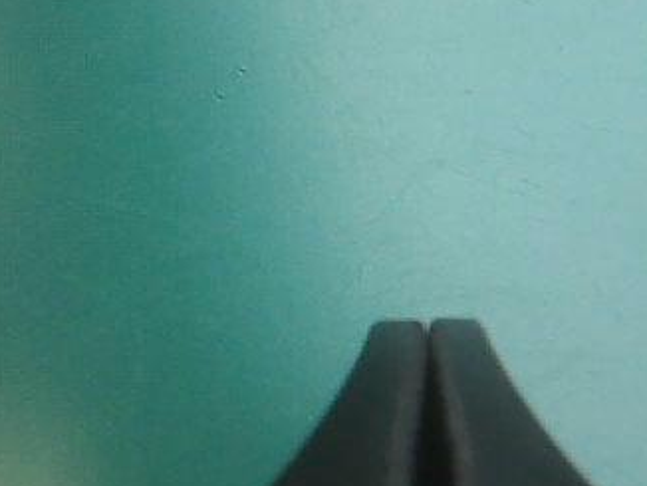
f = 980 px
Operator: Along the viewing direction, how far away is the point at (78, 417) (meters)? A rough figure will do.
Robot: 0.36 meters from the camera.
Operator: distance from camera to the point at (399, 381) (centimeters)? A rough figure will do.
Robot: Depth: 10 centimeters.
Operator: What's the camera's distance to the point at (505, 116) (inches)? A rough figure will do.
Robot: 15 inches or so.
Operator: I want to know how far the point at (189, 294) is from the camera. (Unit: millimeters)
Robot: 365 millimeters, roughly.
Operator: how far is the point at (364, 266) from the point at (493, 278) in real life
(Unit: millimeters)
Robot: Approximately 47 millimeters.
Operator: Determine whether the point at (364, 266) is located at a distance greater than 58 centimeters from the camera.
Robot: no
